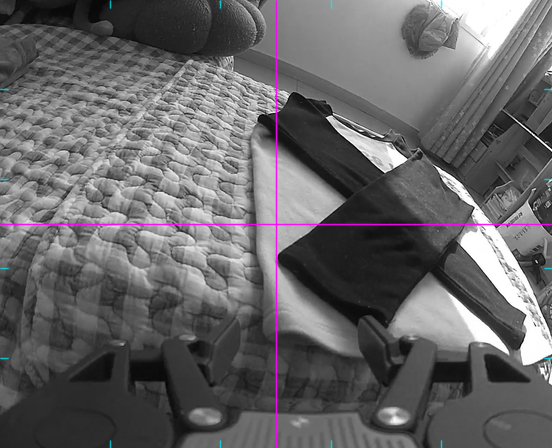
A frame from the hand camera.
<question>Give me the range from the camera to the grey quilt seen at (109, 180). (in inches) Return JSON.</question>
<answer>{"value_in": 8.4}</answer>
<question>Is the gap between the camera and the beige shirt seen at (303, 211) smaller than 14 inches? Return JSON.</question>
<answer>{"value": true}</answer>
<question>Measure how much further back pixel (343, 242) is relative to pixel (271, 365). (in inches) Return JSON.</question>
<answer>{"value_in": 3.1}</answer>
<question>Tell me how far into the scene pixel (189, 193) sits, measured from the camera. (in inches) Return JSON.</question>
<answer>{"value_in": 9.6}</answer>
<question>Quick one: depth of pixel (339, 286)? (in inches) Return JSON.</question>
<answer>{"value_in": 8.3}</answer>
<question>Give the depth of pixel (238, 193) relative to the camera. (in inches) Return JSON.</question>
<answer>{"value_in": 10.6}</answer>
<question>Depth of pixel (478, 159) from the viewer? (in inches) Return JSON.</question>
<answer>{"value_in": 82.9}</answer>
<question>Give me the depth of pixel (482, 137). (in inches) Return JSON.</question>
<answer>{"value_in": 83.1}</answer>
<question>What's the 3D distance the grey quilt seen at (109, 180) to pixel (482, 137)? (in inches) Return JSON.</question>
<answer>{"value_in": 104.9}</answer>
